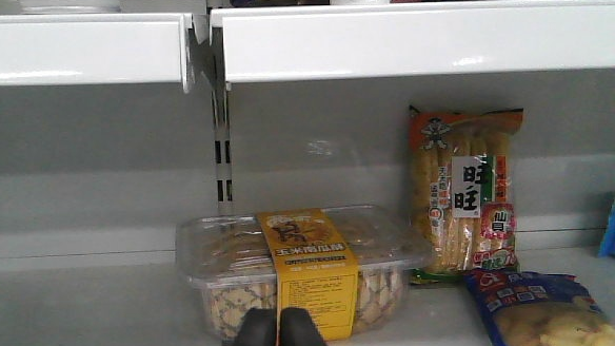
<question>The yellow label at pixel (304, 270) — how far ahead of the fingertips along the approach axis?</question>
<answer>About 31.0 cm.</answer>
